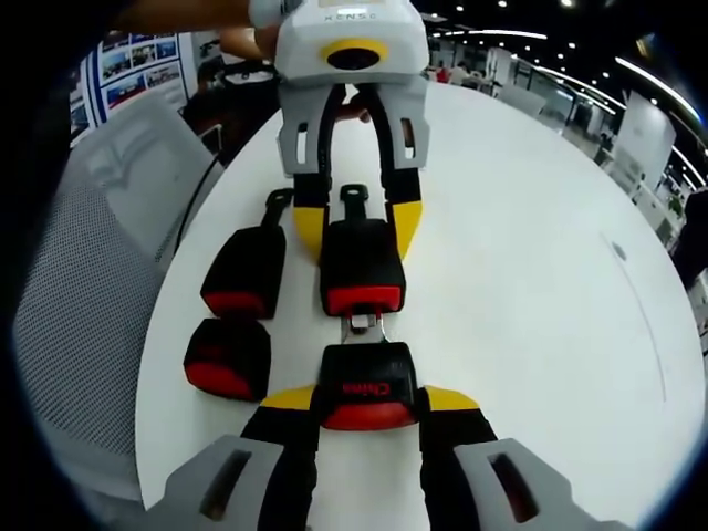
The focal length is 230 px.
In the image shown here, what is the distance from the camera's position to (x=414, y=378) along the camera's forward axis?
11.0cm

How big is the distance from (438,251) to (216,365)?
187 mm

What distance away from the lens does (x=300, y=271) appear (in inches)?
7.22

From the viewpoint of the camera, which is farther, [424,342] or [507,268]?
[507,268]

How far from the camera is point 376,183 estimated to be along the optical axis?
0.849ft

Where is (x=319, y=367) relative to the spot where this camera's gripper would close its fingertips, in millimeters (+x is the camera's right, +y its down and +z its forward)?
(-31, -2, 13)

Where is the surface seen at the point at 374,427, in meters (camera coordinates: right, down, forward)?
(0.006, 0.075, 0.097)

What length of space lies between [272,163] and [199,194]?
11.7 cm

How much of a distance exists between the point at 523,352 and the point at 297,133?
22.1 centimetres

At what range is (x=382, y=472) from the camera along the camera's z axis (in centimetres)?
9.8

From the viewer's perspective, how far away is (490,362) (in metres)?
0.137

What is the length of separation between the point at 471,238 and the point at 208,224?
0.928 feet

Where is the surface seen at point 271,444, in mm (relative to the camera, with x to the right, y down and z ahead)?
(-28, 53, 55)

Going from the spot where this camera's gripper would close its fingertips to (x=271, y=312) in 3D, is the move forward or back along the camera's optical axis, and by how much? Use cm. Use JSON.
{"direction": "forward", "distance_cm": 2.3}

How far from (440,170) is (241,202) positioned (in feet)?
0.850

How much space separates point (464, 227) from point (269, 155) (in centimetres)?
30.5

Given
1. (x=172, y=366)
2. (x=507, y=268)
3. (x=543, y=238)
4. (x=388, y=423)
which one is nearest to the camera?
(x=388, y=423)

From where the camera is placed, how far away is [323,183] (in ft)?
0.474

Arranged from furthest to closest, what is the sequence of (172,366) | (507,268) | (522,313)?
(507,268) > (522,313) > (172,366)

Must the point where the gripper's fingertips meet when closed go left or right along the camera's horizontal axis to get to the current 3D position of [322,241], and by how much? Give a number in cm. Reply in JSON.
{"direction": "left", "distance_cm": 3.2}

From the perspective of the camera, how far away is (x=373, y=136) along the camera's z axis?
0.355m

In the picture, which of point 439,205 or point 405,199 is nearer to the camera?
point 405,199

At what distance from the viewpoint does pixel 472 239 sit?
0.206 metres

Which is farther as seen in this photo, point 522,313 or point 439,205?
point 439,205

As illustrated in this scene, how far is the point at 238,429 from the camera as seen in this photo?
110mm

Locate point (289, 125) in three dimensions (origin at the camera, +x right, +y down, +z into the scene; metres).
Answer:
(-0.045, -0.093, 0.121)

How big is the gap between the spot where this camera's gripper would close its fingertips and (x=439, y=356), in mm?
51
